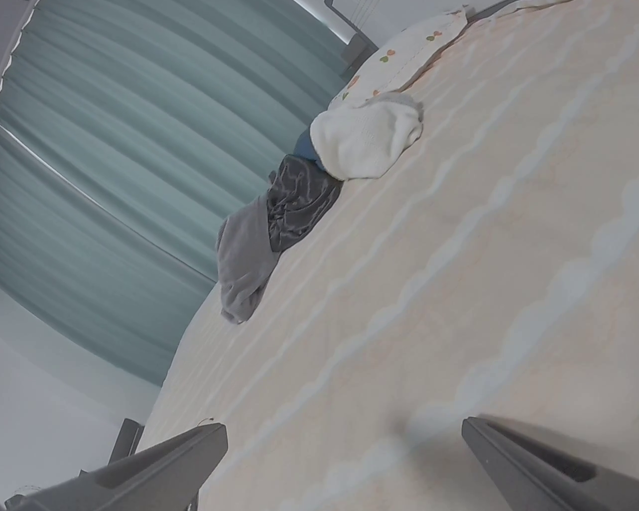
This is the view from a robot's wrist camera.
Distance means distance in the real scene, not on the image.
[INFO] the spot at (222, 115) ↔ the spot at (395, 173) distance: 57 in.
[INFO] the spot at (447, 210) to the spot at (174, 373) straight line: 45 in.
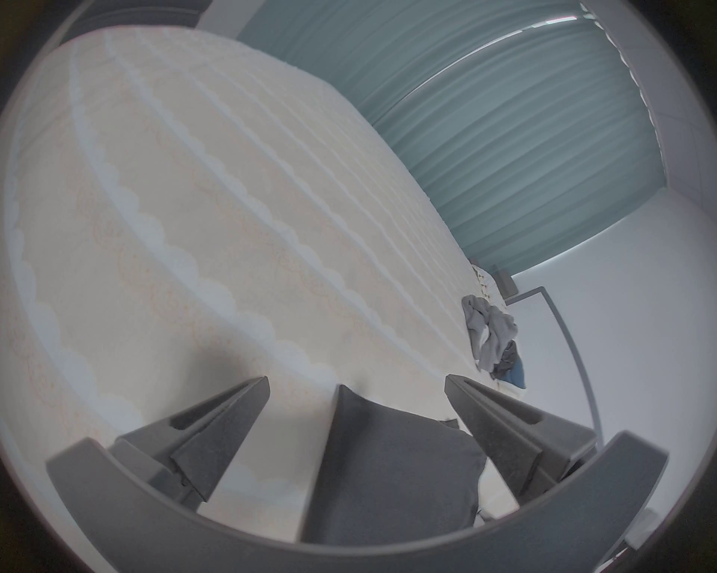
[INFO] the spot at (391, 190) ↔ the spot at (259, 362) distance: 19 in.
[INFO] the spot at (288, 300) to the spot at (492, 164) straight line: 62 in.
